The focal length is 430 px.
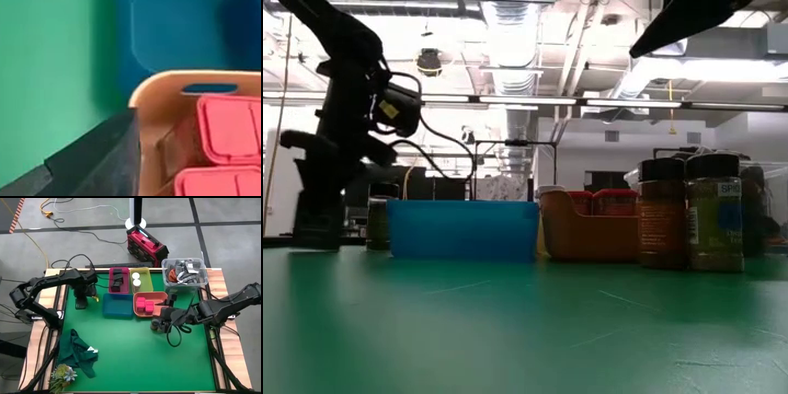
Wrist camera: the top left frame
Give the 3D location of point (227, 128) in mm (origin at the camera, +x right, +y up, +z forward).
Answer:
(63, -20, 280)

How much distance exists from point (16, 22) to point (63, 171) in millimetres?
312

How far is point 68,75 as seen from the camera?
36.3 cm

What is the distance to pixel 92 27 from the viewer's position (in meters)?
0.390

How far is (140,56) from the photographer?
39.2 cm

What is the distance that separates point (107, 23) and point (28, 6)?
68 mm

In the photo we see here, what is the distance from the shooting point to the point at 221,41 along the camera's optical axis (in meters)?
0.425

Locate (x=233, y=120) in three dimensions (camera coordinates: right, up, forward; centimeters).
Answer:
(6.9, -1.5, 28.4)

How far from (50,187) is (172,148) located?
0.253 m

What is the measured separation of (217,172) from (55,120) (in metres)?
0.137

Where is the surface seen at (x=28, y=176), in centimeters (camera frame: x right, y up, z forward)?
(-1.6, -1.3, 7.7)

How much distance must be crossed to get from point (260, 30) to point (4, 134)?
0.223m

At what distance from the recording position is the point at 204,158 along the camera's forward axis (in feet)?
0.902

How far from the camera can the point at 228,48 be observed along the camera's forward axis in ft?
1.371

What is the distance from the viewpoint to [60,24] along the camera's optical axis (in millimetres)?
381

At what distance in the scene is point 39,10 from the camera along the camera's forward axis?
381 millimetres

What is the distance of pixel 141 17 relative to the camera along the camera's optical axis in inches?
16.16
